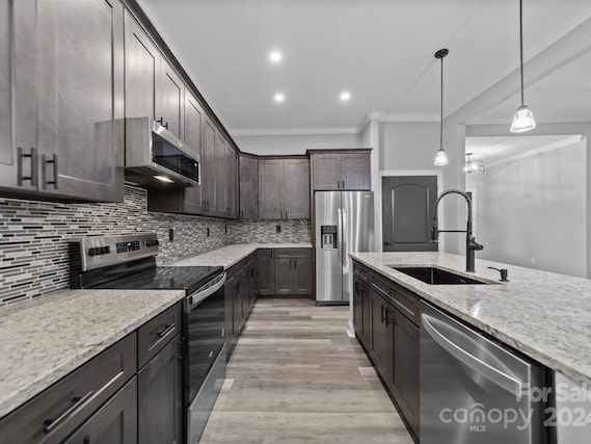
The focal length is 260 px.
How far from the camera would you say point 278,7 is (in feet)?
6.78

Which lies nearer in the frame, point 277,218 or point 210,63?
point 210,63

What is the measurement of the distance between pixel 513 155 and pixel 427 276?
629 cm

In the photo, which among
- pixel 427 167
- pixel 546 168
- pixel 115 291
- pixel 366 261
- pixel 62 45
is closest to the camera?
pixel 62 45

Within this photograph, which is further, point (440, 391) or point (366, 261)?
point (366, 261)

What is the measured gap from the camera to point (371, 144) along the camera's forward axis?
425 cm

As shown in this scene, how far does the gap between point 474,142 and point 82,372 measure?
6560 millimetres

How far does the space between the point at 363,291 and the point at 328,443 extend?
1237 millimetres

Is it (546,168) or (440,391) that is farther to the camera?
(546,168)

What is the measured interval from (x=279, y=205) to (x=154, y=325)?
11.7 ft

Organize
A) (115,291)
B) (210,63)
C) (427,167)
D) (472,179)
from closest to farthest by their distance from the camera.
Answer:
(115,291) → (210,63) → (427,167) → (472,179)

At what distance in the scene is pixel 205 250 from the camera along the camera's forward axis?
3516 millimetres

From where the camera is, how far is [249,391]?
1943 mm

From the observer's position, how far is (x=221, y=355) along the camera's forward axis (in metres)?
1.99

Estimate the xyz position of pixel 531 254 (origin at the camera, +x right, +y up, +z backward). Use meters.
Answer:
(5.39, -0.74, -6.13)

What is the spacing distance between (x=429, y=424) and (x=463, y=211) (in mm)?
3773

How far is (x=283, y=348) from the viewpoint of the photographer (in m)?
2.59

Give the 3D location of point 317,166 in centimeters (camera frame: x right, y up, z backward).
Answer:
(36, 91, -437)

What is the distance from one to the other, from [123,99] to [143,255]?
105 centimetres

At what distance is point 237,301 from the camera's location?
272 centimetres

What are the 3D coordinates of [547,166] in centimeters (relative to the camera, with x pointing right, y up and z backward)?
(536, 117, -570)

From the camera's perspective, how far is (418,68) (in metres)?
2.96

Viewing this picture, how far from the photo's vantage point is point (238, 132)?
478 centimetres
